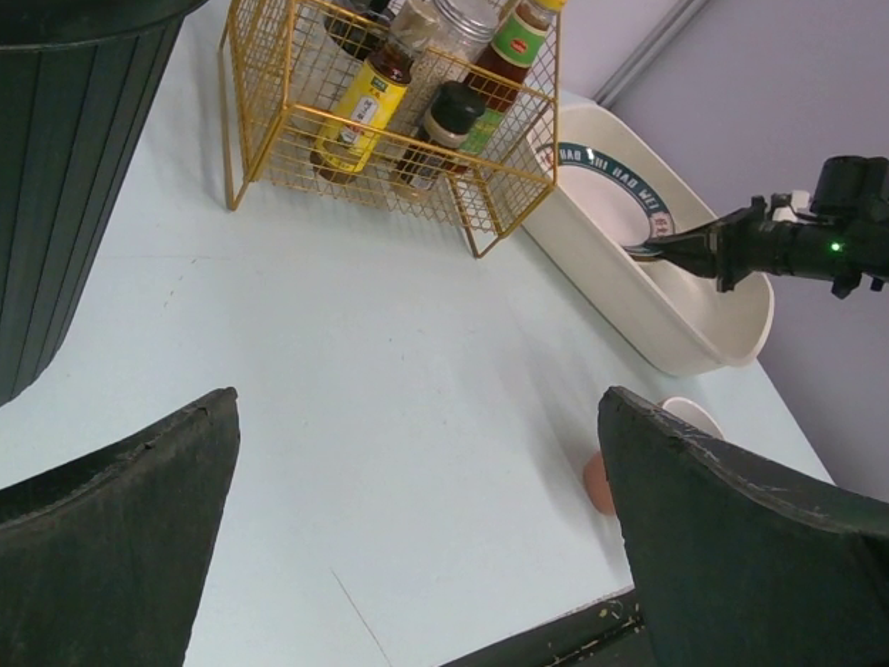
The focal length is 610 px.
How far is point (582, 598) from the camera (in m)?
0.465
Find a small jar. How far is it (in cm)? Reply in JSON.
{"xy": [455, 111], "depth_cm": 49.4}
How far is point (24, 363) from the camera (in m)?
0.308
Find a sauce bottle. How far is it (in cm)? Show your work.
Position in the image: (367, 105)
Endpoints: (355, 78), (398, 102)
Apparent size = √((398 - 355)² + (102 - 78)²) = 49 px
Physical size ≈ 3.6 cm
Depth = focal length × physical size / apparent size = 610 × 3.6 / 49 = 44.8 cm
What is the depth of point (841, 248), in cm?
56.9
